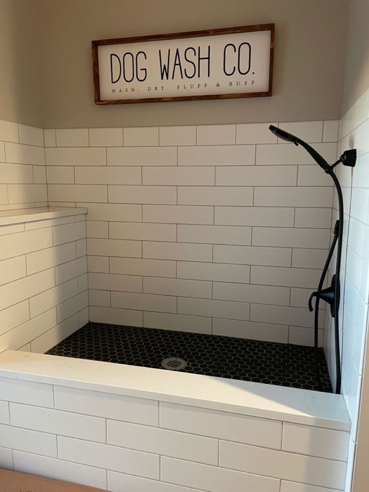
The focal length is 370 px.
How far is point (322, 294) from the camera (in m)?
1.285
